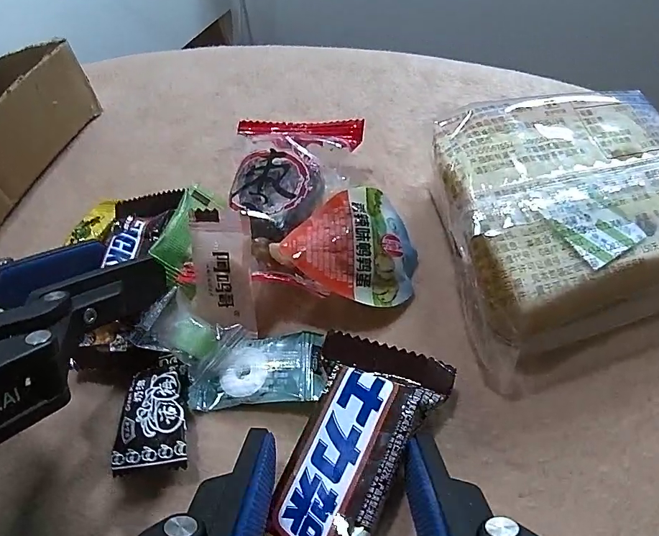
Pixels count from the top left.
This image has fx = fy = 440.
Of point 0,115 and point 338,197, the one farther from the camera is point 0,115.
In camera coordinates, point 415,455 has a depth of 97 mm.
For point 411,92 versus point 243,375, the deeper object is point 411,92.
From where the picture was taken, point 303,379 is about 136 mm away.
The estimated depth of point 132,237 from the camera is 168 mm.
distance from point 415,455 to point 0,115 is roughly 276 mm
